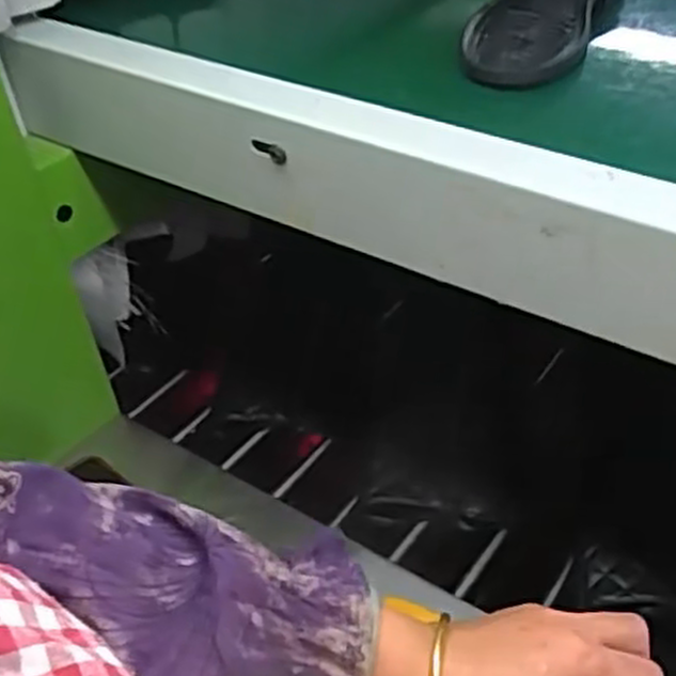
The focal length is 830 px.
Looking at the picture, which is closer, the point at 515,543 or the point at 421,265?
the point at 421,265

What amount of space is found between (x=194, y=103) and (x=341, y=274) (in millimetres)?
375

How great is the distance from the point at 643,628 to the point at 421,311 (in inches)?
20.90

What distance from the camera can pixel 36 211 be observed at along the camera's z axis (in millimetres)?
667

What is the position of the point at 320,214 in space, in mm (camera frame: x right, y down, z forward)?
(-10, -77, 527)

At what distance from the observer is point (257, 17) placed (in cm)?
82.4

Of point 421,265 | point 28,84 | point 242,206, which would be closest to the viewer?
point 421,265

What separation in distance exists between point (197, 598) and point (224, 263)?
617 millimetres

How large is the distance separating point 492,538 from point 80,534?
0.430 metres

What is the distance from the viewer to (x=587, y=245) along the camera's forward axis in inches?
16.47

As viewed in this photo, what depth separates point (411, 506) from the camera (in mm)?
712

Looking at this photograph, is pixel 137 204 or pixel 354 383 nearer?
pixel 137 204

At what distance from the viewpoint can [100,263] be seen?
0.748 meters

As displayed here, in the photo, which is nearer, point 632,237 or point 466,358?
point 632,237

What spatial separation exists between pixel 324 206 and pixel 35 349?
329mm

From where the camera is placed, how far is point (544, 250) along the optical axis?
43.7 centimetres

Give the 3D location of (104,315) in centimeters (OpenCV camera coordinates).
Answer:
(-21.0, -1.9, 77.2)

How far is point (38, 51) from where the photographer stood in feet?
2.055

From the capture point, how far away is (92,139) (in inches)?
25.32

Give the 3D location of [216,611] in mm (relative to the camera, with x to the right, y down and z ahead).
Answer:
(-50, 114, 345)

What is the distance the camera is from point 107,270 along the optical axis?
2.486 feet

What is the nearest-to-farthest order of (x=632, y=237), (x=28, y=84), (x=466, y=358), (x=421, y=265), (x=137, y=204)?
(x=632, y=237), (x=421, y=265), (x=28, y=84), (x=137, y=204), (x=466, y=358)

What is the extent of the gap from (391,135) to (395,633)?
270 mm
